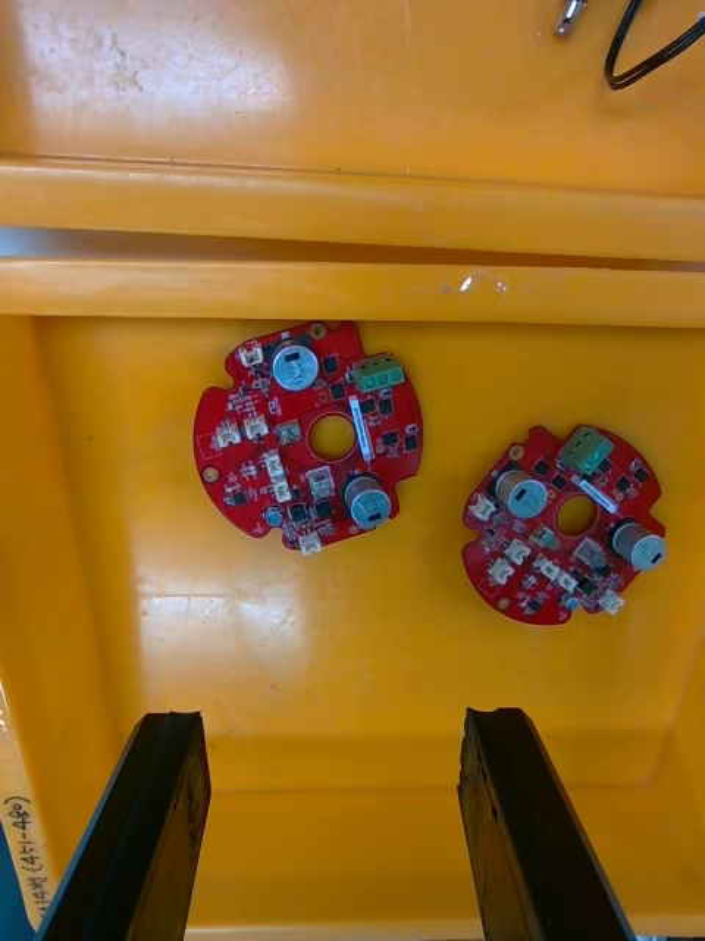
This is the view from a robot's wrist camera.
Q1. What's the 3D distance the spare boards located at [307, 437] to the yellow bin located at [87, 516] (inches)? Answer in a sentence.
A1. The estimated distance from the yellow bin located at [87, 516] to the spare boards located at [307, 437] is 4.1 inches.

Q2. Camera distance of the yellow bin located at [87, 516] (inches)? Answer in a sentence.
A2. The camera is separated from the yellow bin located at [87, 516] by 9.8 inches.

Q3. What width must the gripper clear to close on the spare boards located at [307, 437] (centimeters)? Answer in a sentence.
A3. The spare boards located at [307, 437] has a width of 9.0 centimeters.

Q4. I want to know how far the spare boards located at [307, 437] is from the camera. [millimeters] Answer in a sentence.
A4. The z-distance from the camera to the spare boards located at [307, 437] is 229 millimeters.

